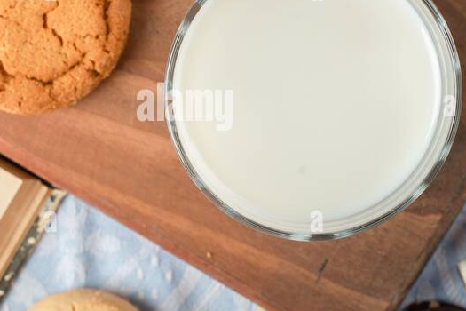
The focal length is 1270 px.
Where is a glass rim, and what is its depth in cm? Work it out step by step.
Position in the image: (435, 141)
Endpoints: (191, 7), (445, 162)
Apparent size = sqrt((445 - 191)**2 + (162 - 7)**2) = 298 px
True size ~ 9.0 cm
Depth = focal length * true size / apparent size = 1270 * 9.0 / 298 = 38.4 cm
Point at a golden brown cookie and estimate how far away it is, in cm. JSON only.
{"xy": [29, 20], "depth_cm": 41.0}
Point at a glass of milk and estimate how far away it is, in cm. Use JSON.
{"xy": [312, 90], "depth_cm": 38.0}
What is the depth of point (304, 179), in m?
0.385
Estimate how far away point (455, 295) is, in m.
0.463
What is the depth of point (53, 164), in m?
0.431
